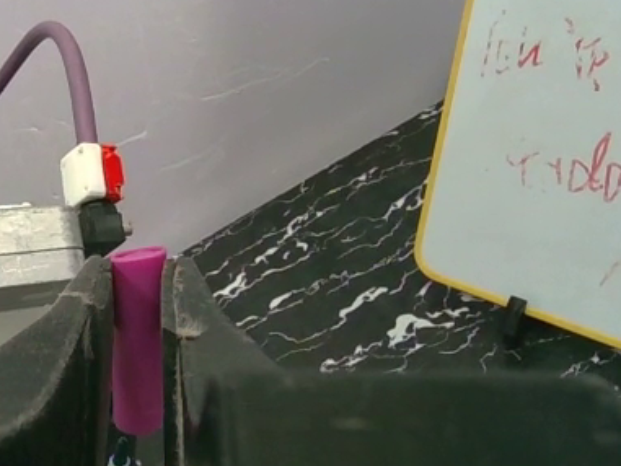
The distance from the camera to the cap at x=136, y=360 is 14 centimetres.
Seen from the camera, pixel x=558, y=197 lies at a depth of 59 centimetres.
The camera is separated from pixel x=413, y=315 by 67 centimetres.
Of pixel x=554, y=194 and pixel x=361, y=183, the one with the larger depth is pixel x=361, y=183.
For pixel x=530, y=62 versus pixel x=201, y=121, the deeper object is pixel x=201, y=121.
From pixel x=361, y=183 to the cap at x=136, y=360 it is 69 centimetres.
